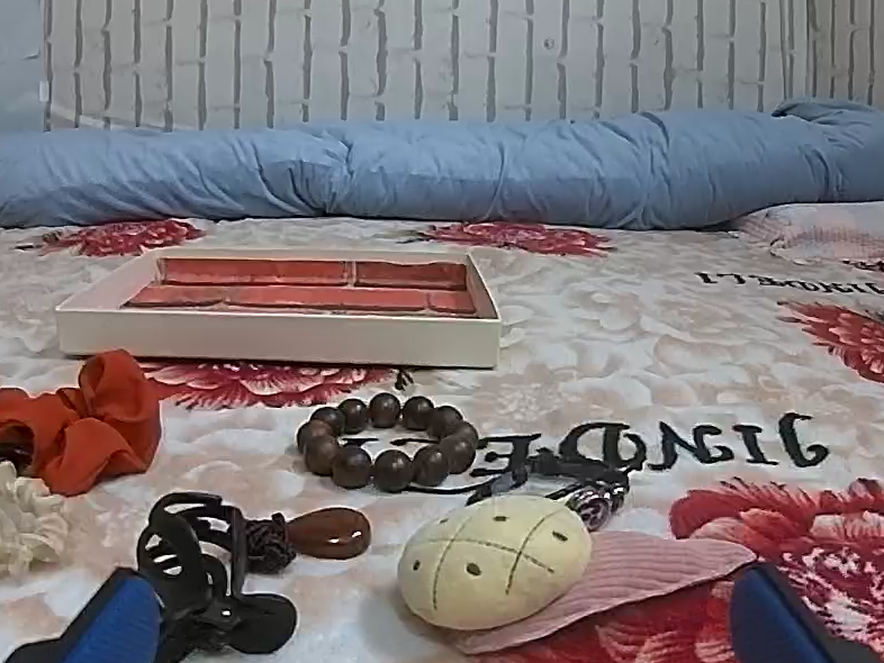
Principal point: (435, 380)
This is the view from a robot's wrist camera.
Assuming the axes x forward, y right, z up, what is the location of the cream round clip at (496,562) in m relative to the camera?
(0.195, 0.016, -0.057)

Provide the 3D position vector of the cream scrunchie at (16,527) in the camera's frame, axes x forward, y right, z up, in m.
(0.231, -0.167, -0.064)

